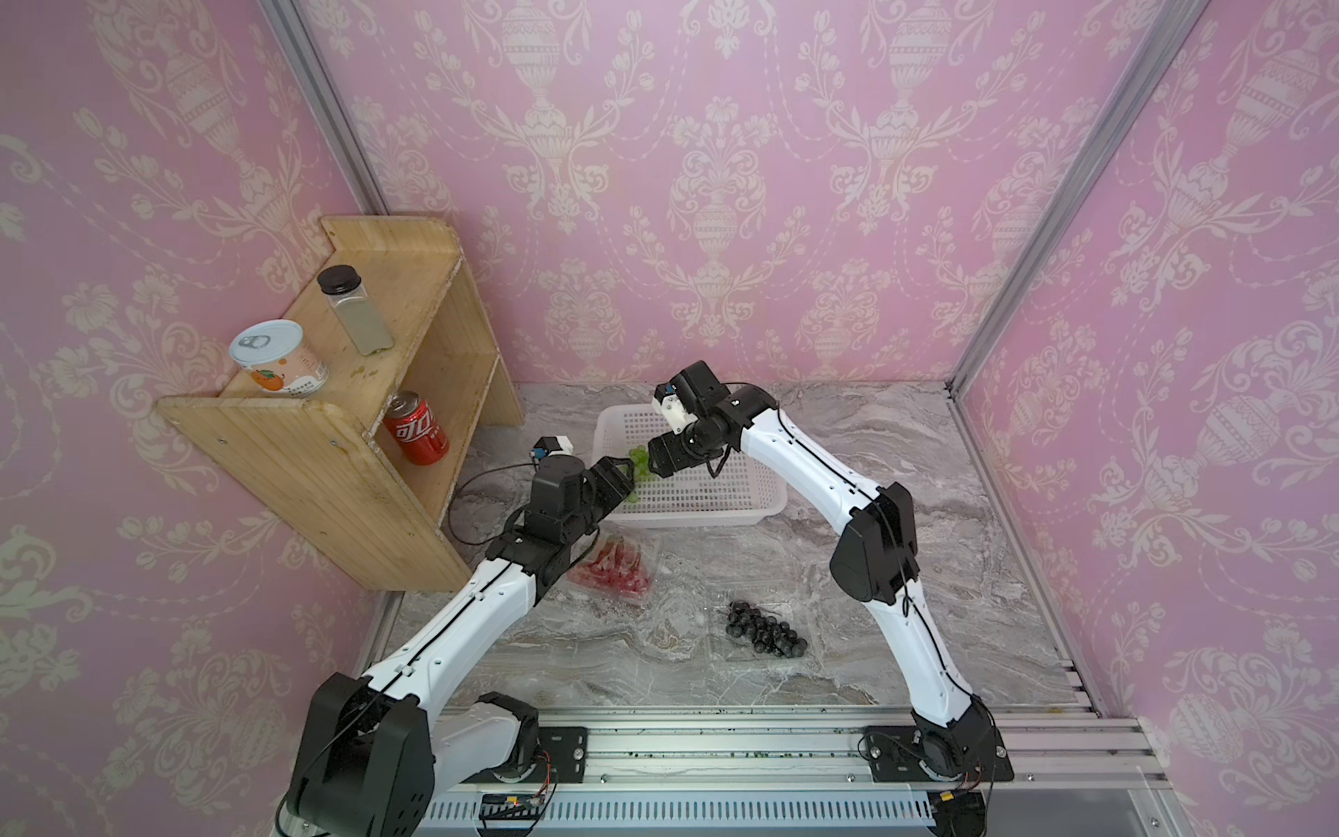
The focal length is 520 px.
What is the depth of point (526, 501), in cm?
103.4
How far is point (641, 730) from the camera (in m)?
0.787
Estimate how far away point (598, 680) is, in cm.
82.5
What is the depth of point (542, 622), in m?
0.883
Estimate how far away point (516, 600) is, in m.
0.552
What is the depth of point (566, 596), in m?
0.910
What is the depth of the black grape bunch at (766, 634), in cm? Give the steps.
Physical size ~ 12.7 cm
Opposite edges: (729, 615), (803, 654)
Apparent size = sqrt((803 - 729)**2 + (654 - 615)**2) = 84 px
Distance from the camera = focal length * physical size / apparent size = 520 * 12.7 / 84 = 78.6 cm
